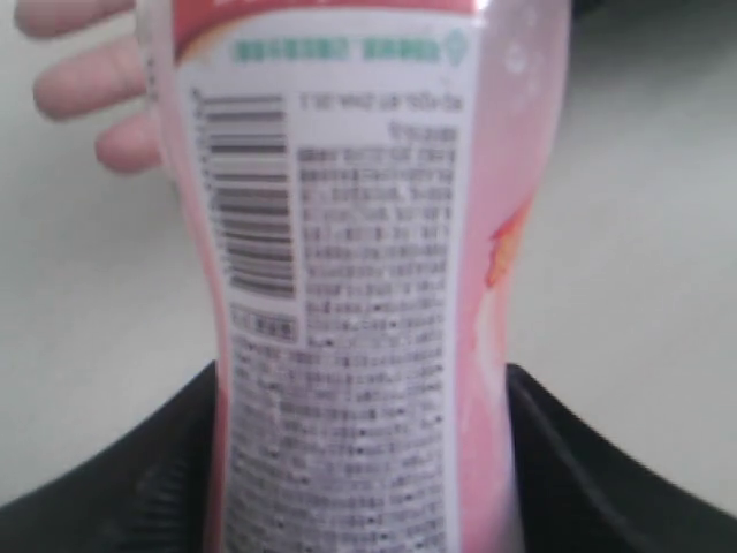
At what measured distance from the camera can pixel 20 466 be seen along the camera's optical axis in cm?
24.1

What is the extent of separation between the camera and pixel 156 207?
0.261 metres

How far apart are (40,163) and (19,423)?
0.114 meters

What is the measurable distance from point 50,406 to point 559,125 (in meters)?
0.267

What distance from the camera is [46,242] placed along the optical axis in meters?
0.255

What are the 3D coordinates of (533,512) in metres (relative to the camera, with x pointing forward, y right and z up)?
(0.079, 0.023, -0.036)

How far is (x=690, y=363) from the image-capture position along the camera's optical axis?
274 mm

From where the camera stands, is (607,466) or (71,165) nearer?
(607,466)

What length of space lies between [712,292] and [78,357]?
29.6 centimetres

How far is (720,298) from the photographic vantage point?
279 millimetres

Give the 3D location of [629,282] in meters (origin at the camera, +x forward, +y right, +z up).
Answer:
(0.276, 0.127, -0.016)

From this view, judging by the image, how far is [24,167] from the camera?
10.17 inches

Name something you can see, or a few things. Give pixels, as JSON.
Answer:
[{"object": "barcode", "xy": [248, 196]}]

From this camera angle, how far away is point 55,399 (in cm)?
24.6

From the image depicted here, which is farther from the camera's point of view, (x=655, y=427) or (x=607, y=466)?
(x=655, y=427)

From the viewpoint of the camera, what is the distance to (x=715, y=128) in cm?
28.9

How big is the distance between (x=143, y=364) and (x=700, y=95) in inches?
11.78
